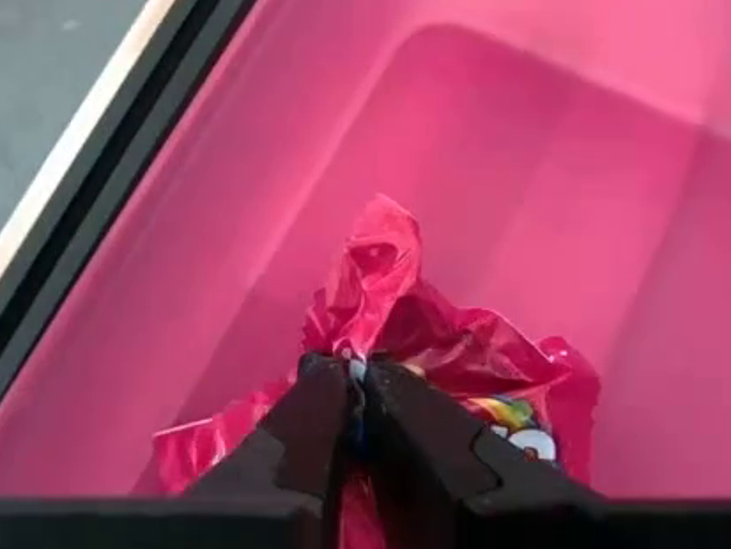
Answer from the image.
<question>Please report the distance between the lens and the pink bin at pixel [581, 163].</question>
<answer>Approximately 17.2 centimetres.</answer>
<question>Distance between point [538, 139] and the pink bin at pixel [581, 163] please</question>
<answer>The distance is about 1.4 centimetres.</answer>
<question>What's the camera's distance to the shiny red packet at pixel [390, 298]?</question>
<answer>The depth is 11.4 centimetres.</answer>
